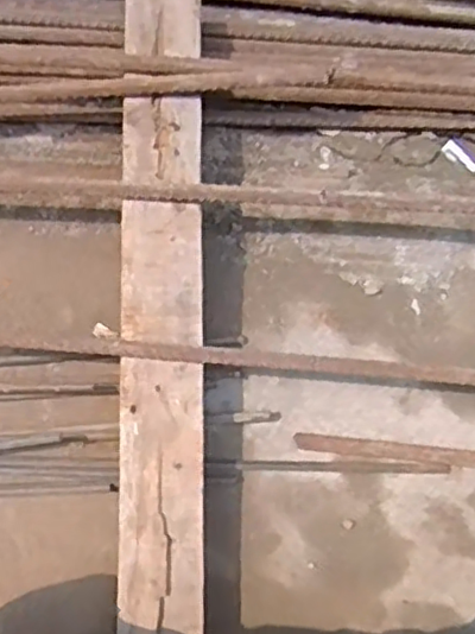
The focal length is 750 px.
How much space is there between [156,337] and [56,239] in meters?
0.145

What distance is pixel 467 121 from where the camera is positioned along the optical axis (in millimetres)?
661

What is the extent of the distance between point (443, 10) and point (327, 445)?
0.395 metres

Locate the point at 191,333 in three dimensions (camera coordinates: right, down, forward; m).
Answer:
(-0.034, 0.012, 0.543)

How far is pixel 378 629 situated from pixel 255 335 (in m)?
0.244

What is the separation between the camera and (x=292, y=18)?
26.80 inches

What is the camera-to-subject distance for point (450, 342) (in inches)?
24.55

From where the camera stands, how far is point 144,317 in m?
0.542

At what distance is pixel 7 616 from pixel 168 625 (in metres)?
0.130

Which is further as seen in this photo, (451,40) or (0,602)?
(451,40)

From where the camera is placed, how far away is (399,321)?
0.622 meters

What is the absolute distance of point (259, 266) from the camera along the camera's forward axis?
0.628 m

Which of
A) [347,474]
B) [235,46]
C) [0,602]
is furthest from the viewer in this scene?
[235,46]

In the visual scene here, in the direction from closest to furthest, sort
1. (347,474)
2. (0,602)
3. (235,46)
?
(0,602) < (347,474) < (235,46)

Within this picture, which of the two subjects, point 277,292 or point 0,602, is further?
point 277,292

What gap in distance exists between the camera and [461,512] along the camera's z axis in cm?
59.0

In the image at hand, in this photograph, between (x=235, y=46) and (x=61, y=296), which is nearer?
(x=61, y=296)

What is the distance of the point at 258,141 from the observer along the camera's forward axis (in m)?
0.654

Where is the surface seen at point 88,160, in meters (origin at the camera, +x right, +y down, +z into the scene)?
(-0.127, -0.131, 0.637)

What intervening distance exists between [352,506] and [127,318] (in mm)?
228

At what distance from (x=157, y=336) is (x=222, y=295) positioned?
98 millimetres

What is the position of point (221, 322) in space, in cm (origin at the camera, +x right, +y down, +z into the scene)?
(-1.4, 0.5, 61.0)

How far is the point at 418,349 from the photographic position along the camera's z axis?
61.8 cm
